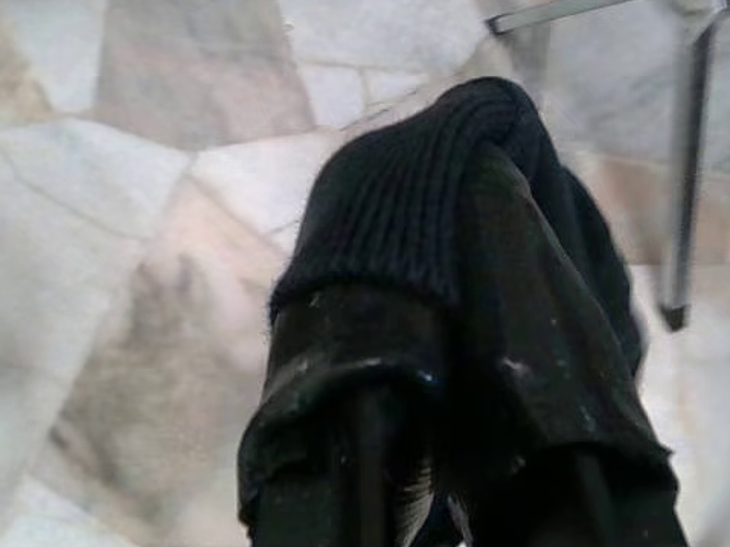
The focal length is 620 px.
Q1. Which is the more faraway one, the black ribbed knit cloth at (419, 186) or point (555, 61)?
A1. Point (555, 61) is further away.

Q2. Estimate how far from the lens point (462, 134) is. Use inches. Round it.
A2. It's 3 in away.

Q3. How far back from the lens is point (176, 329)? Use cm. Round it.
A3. Depth: 69 cm.

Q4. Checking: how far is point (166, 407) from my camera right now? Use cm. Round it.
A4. The camera is 67 cm from point (166, 407).

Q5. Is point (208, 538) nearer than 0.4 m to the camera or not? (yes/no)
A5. no

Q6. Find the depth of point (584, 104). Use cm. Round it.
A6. Somewhere near 74 cm.

